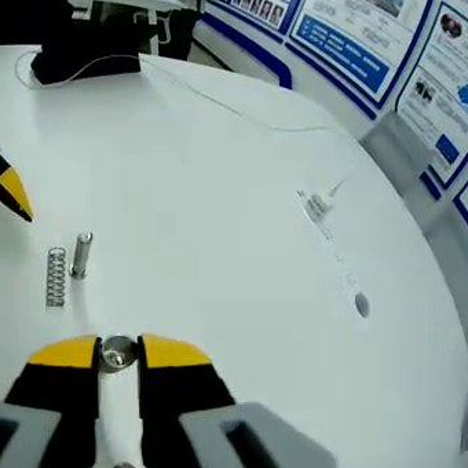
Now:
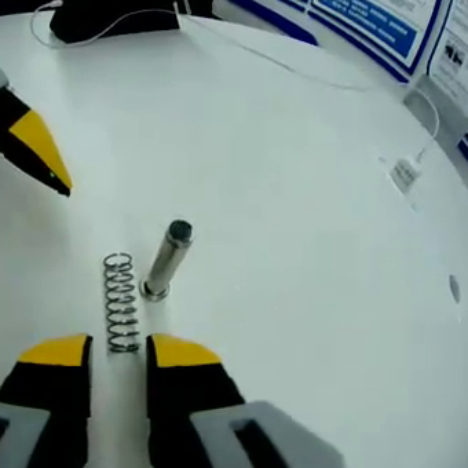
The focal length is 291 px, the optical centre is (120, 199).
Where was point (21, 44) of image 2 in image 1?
[6, 84]
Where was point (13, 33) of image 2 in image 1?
[0, 74]
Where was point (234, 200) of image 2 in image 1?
[146, 222]
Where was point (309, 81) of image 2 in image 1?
[249, 123]
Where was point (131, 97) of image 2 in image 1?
[85, 139]
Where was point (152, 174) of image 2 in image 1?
[89, 200]
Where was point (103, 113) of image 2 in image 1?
[63, 152]
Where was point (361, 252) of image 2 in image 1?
[251, 267]
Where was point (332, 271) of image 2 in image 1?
[218, 278]
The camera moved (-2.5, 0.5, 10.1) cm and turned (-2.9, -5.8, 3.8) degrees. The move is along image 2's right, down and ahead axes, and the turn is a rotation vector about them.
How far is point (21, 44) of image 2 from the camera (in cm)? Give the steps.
Same point in image 1: (6, 84)
Lens distortion: too large to triangulate
Depth by eye ≈ 36.4 cm
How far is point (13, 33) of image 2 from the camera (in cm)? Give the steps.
Same point in image 1: (0, 74)
Lens distortion: too large to triangulate
Depth by eye ≈ 39.6 cm
